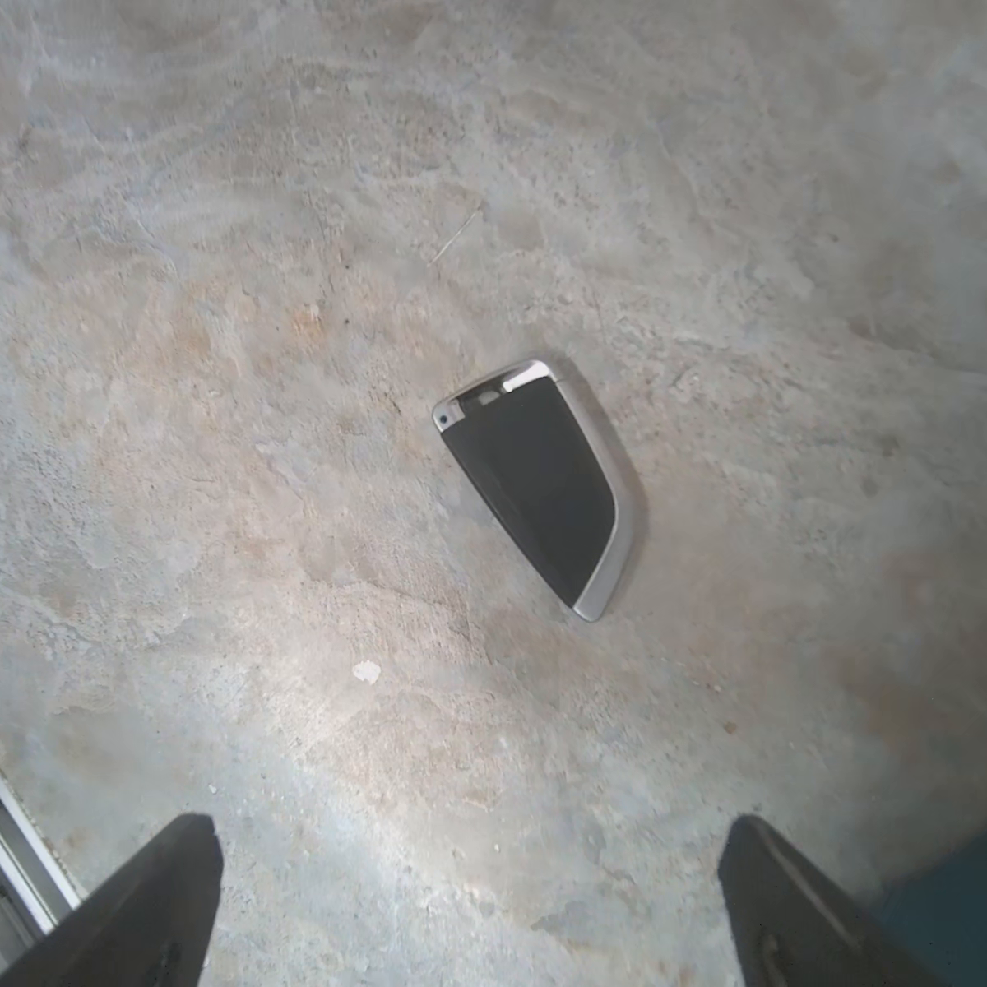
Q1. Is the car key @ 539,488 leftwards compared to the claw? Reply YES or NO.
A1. NO.

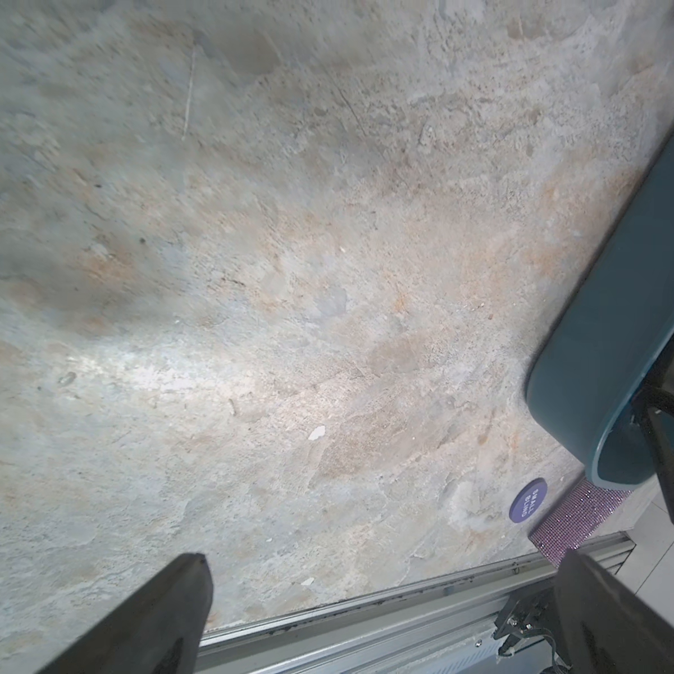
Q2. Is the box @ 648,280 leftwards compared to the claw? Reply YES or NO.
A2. NO.

